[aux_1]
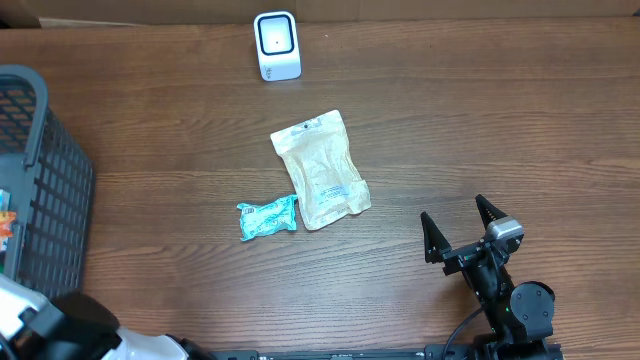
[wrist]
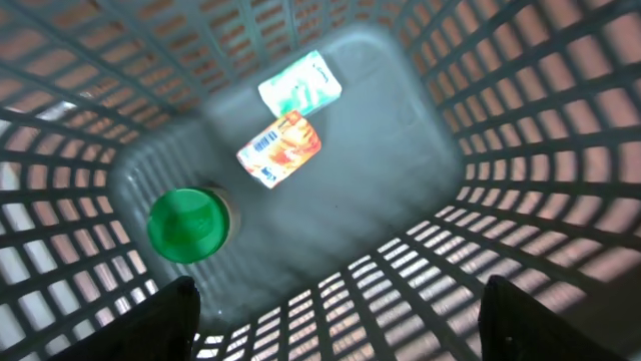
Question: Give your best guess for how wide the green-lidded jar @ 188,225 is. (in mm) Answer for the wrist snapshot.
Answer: The green-lidded jar @ 188,225 is approximately 68 mm in width.

